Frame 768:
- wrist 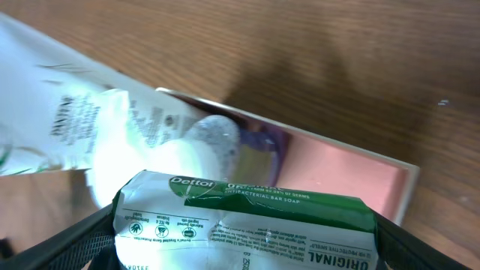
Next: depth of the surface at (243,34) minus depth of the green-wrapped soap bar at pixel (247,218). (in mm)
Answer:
It's 211 mm farther away.
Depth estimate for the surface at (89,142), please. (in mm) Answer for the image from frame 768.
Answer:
About 134 mm from the camera.
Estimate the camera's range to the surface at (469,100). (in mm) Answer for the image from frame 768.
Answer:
The camera is 180 mm from the surface at (469,100).
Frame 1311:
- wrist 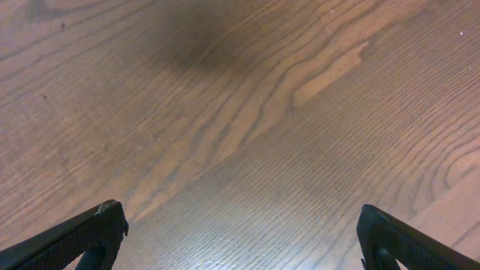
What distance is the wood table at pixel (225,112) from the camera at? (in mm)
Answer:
I'd estimate 282 mm.
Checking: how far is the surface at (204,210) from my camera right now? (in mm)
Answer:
It's 271 mm away.
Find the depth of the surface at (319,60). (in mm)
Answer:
It's 291 mm away.
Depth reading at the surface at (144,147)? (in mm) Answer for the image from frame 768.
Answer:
Looks like 149 mm.
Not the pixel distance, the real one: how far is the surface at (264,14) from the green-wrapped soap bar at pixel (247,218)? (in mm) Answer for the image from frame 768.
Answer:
About 259 mm, straight-line.
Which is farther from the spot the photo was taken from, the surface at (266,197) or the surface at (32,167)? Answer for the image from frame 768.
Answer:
the surface at (32,167)
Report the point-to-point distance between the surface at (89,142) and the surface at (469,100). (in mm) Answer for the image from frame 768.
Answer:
approx 260 mm
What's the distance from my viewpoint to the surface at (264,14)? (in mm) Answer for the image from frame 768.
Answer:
Estimated at 274 mm.
